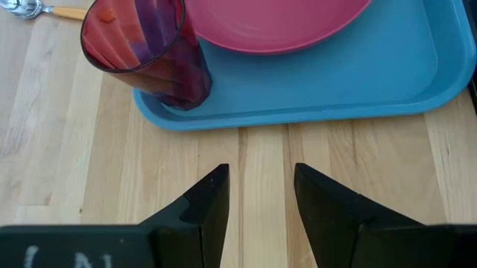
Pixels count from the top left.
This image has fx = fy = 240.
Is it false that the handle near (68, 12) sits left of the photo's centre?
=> no
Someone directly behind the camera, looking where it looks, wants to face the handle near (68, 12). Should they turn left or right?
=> left
